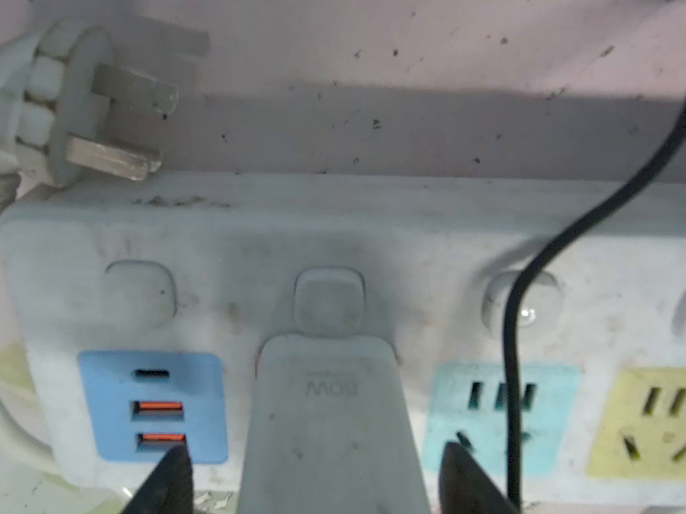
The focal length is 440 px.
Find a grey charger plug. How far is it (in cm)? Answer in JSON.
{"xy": [326, 392], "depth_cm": 8.8}
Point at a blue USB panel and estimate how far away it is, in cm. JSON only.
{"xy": [151, 406], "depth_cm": 11.3}
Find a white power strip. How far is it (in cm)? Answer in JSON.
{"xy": [451, 226], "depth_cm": 9.2}
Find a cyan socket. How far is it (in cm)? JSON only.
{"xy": [496, 419], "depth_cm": 10.9}
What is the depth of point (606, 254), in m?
0.092
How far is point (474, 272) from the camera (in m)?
0.094
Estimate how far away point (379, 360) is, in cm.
9.6
